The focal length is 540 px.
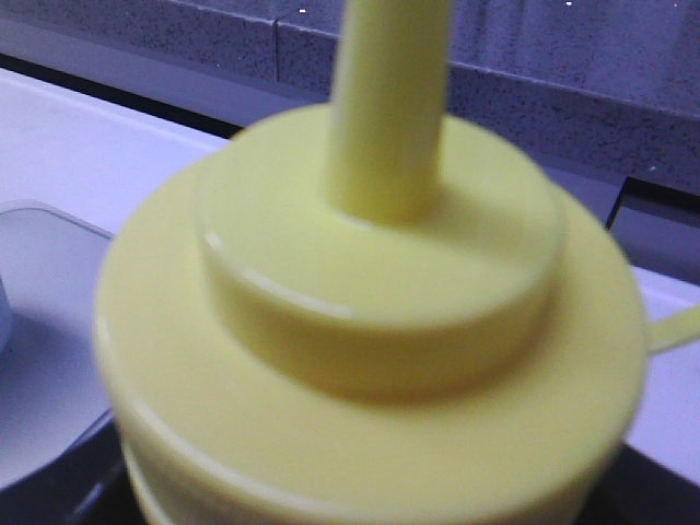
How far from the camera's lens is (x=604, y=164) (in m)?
0.291

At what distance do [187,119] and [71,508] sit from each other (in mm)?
413

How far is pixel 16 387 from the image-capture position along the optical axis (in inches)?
7.78

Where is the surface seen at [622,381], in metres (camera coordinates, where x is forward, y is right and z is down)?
(0.061, 0.031, 0.015)

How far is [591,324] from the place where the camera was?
0.213 feet

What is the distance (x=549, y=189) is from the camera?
7.2cm

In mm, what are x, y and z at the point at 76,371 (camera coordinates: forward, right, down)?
(205, -102, 46)

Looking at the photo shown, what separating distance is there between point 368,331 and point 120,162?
0.377 meters

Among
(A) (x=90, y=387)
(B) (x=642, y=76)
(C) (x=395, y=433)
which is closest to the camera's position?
(C) (x=395, y=433)

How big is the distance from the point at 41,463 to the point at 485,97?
266mm

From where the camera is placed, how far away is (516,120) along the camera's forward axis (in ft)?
0.985

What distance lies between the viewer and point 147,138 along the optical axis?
41.4 cm

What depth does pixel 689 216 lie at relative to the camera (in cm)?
30.6

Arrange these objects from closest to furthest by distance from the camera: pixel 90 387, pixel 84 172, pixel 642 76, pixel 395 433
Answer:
1. pixel 395 433
2. pixel 90 387
3. pixel 642 76
4. pixel 84 172

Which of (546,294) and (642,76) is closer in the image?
(546,294)

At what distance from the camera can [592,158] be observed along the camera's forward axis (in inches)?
11.52

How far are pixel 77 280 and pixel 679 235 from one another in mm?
319

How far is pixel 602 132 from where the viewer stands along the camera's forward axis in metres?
0.283

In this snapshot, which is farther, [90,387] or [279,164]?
[90,387]

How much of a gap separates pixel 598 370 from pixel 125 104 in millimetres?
478

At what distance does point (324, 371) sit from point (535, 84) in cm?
27.1

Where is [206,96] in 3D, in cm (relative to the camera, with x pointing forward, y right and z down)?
(41.4, -10.8, -11.7)
